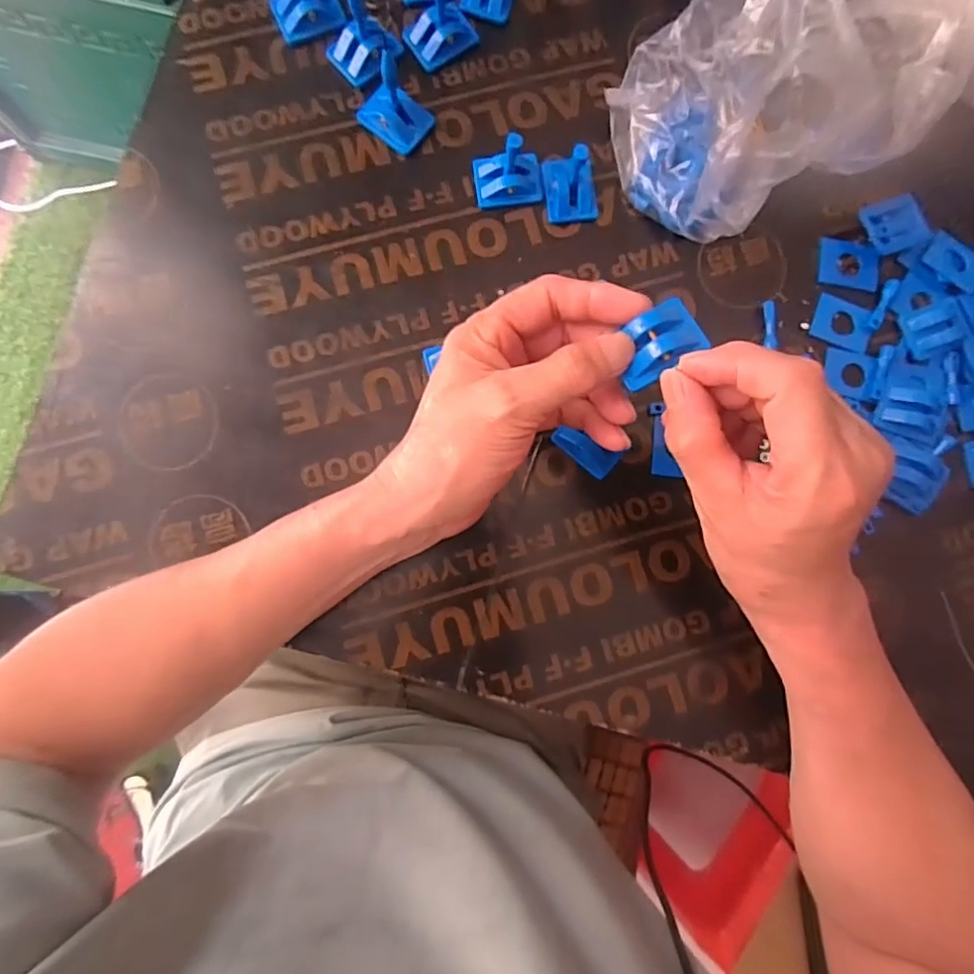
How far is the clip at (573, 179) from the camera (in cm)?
38.0
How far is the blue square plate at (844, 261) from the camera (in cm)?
40.5
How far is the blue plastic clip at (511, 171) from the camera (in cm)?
37.9
